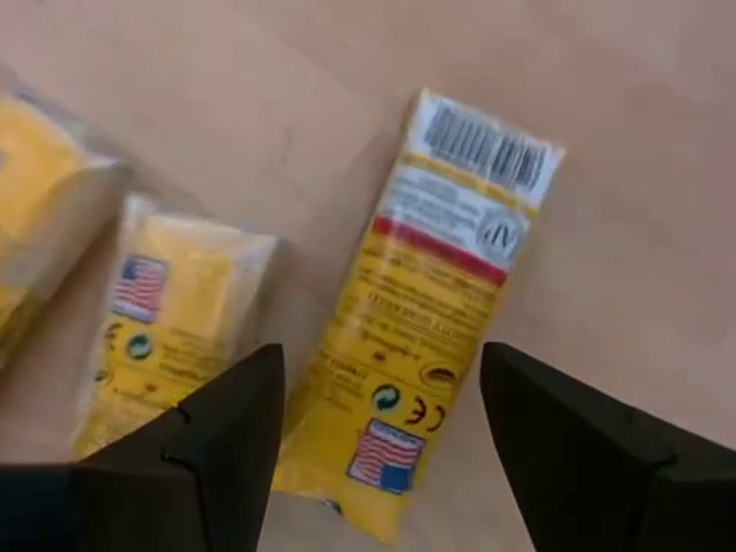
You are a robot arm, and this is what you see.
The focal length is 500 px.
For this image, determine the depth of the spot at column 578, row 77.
Approximately 127 mm
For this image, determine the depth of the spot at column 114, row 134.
Approximately 121 mm
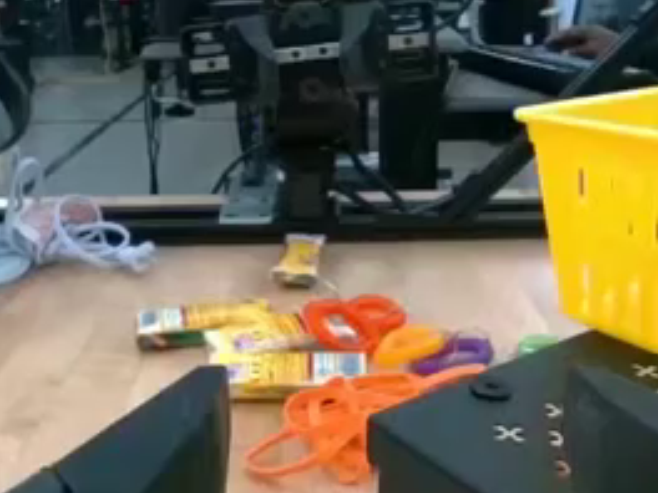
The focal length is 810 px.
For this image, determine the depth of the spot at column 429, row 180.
Approximately 1165 mm
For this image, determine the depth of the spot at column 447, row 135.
Approximately 1190 mm
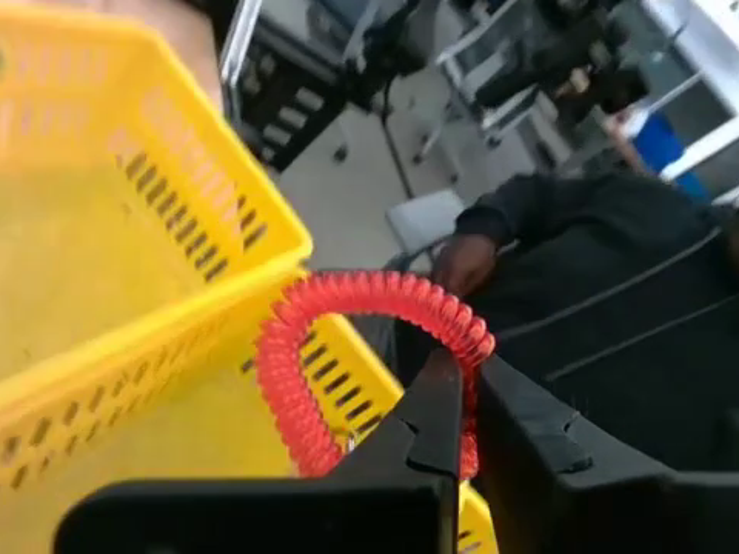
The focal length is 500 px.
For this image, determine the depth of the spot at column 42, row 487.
Approximately 155 mm
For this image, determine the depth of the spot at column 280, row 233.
Approximately 208 mm
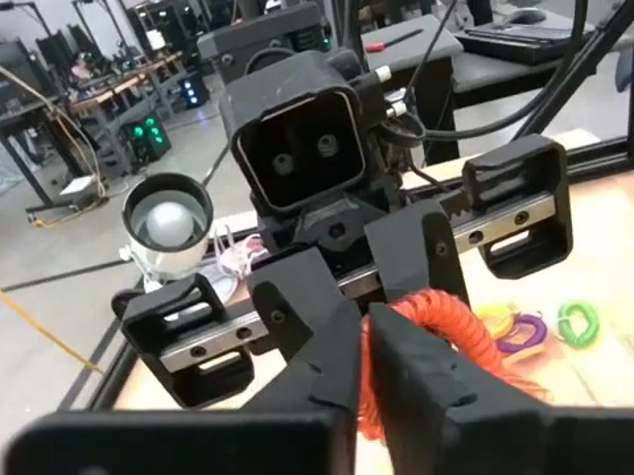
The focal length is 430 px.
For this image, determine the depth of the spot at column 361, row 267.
Approximately 173 mm
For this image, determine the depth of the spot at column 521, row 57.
Approximately 937 mm
